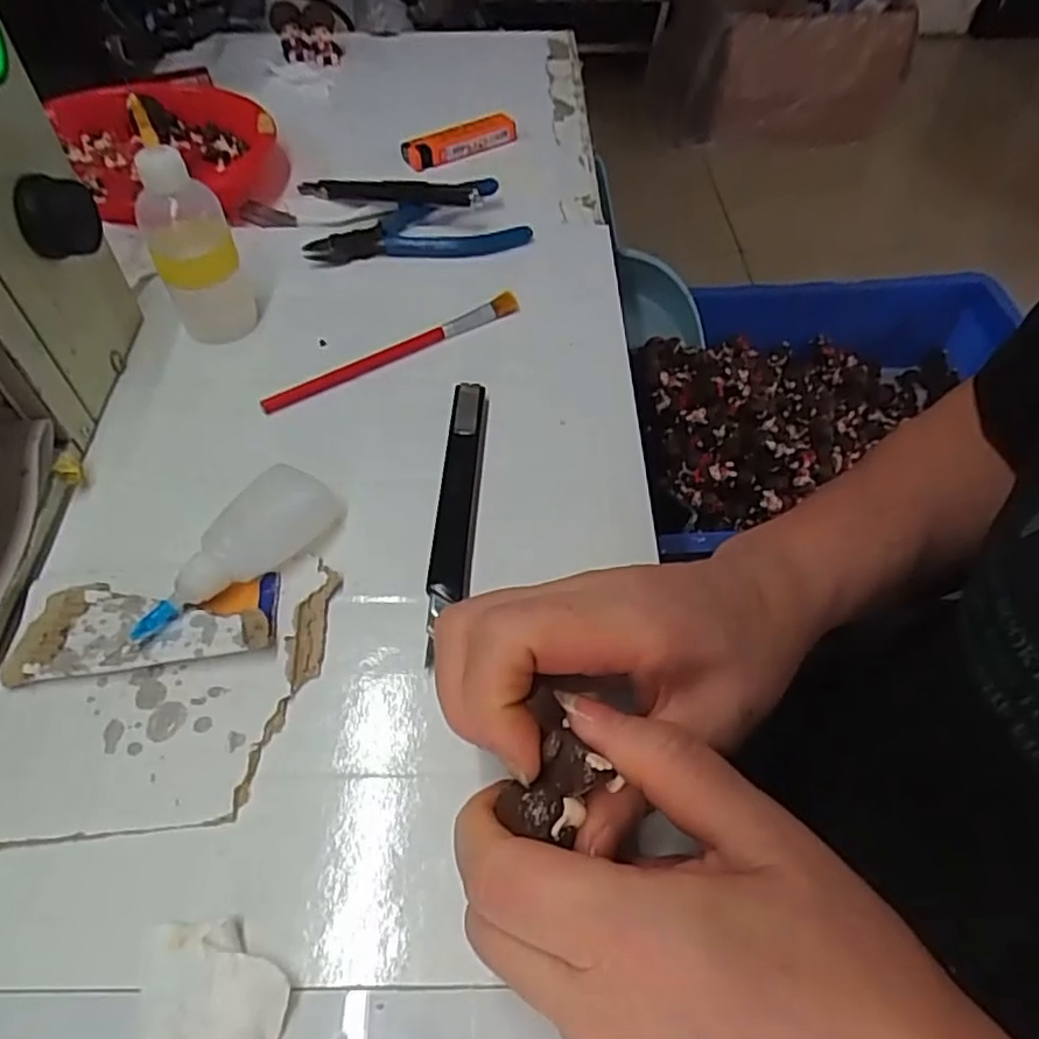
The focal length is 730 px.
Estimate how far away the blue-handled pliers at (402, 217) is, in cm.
42.8
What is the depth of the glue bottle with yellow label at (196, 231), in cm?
35.2
